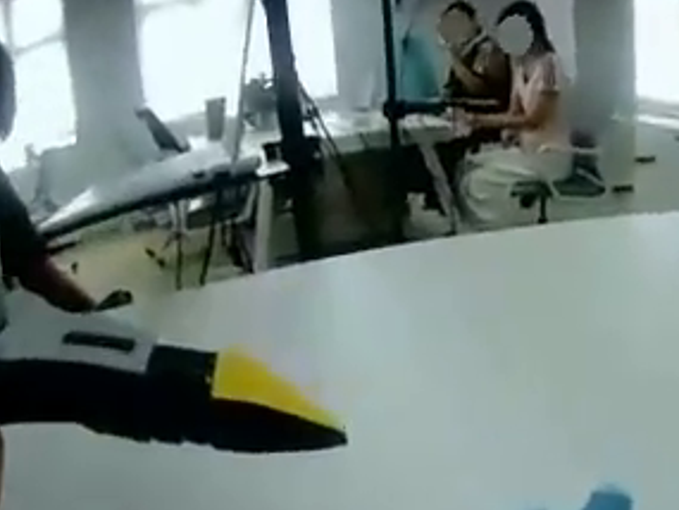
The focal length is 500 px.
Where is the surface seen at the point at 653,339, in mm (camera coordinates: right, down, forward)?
(240, 54, 326)

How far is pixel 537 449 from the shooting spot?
0.235 meters

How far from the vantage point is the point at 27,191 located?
3.693 m

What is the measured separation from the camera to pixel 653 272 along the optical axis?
44.5 centimetres

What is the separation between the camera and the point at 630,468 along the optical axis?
20.9 centimetres

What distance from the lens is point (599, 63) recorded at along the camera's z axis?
11.651 feet

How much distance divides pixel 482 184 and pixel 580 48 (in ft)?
7.889

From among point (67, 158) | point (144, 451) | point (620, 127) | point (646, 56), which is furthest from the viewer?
point (646, 56)

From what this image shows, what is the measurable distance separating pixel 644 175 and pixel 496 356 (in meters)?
3.258

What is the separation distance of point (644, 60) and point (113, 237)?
5398mm

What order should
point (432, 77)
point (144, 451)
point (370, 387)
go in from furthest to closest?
point (432, 77)
point (370, 387)
point (144, 451)

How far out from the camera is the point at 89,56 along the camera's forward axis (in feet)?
12.182

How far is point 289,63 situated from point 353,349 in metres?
0.468

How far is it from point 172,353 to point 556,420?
0.214m

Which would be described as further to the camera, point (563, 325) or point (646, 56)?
point (646, 56)

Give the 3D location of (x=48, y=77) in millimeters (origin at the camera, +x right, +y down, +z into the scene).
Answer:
(-2514, -1688, 3664)

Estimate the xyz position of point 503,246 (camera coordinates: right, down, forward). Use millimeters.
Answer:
(182, -14, 542)

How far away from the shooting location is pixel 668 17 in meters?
4.251

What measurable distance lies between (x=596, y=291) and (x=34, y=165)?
4488mm

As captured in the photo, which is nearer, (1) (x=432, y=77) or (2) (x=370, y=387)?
(2) (x=370, y=387)

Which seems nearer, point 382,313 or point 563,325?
point 563,325

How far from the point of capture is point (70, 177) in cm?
393.9

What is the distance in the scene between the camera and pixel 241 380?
152mm
